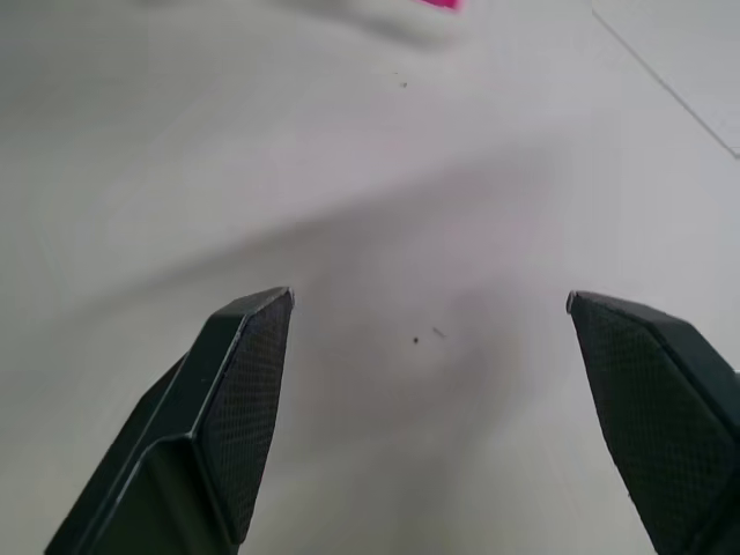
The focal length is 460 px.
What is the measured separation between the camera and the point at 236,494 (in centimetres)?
6.7

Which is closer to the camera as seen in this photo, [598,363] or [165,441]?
[165,441]

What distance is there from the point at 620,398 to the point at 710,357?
0.018 m

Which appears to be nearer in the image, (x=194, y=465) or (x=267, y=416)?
(x=194, y=465)

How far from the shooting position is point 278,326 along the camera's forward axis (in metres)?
0.092

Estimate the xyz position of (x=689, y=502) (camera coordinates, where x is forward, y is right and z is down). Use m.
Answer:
(0.063, 0.045, 0.031)

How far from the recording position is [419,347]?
0.513 ft

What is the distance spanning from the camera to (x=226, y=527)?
2.59 inches

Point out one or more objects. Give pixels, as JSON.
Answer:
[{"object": "cap", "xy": [439, 4]}]

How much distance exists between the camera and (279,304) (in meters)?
0.094

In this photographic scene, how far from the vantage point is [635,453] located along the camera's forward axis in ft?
0.248

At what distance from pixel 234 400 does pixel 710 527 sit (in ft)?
0.221

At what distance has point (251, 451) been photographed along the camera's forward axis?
73 millimetres

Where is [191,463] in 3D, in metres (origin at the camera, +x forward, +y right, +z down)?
(0.058, -0.022, 0.024)

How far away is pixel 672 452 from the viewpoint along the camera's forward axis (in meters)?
0.066
